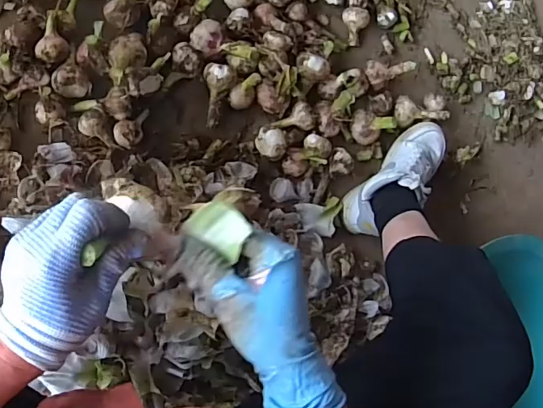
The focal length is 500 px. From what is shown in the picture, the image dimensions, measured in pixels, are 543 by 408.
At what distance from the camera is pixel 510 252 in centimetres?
73.5

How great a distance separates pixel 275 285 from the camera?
1.118 feet

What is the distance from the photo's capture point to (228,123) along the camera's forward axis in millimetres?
819

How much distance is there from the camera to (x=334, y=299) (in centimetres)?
82.5

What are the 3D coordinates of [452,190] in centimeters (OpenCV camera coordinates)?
(37.6, -2.4, 96.7)

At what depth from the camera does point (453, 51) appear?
3.363ft

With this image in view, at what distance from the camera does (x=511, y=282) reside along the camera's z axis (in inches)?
24.82

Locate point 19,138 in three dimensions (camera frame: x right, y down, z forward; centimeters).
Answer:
(-38.9, -10.3, 69.9)

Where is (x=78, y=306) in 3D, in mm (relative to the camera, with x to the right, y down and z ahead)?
(-119, 66, 293)

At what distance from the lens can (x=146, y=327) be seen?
0.64 metres

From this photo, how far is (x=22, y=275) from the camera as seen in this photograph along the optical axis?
0.29m

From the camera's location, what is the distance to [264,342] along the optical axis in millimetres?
339
